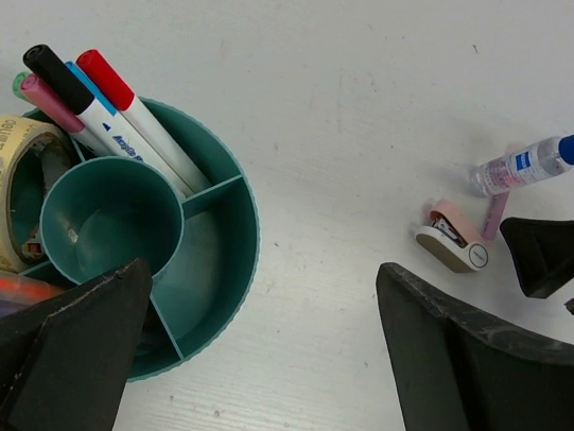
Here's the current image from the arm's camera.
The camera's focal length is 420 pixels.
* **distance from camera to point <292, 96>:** 364 millimetres
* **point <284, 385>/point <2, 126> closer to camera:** point <2, 126>
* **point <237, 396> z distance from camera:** 301 millimetres
